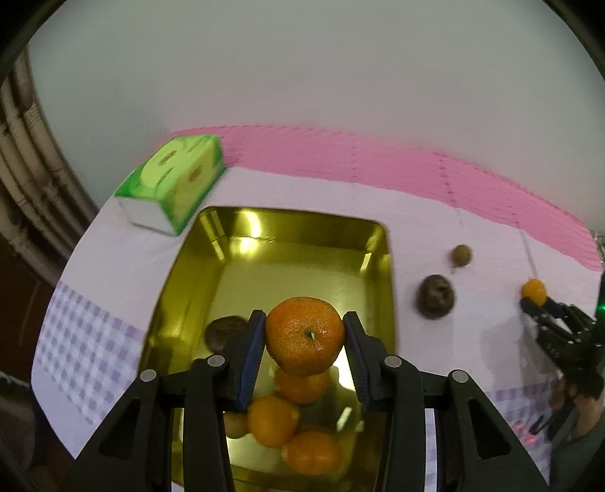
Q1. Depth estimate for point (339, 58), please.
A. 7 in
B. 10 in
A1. B. 10 in

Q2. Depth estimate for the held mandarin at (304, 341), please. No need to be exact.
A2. 4 in

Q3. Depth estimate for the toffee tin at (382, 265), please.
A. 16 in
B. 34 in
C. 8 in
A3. C. 8 in

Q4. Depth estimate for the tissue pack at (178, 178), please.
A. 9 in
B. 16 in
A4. A. 9 in

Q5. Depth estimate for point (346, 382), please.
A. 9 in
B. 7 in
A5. B. 7 in

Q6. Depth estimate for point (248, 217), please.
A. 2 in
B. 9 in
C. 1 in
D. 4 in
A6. B. 9 in

